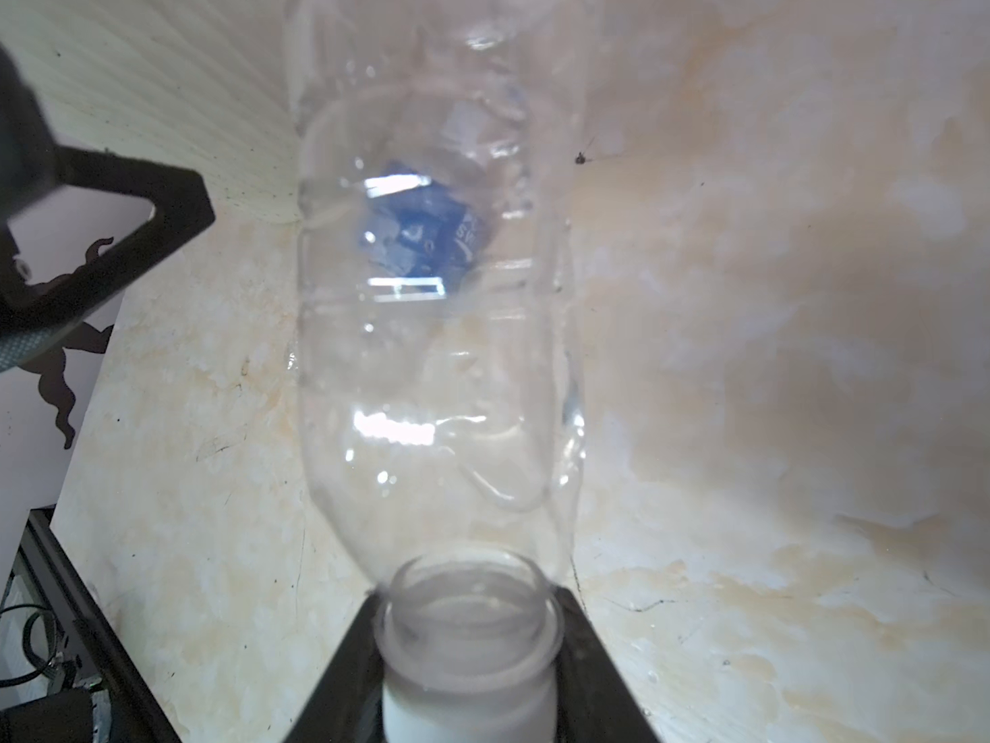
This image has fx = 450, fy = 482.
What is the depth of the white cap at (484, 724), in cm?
7.3
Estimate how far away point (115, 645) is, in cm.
38.8
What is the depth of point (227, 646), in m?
0.315
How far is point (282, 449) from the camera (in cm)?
32.5
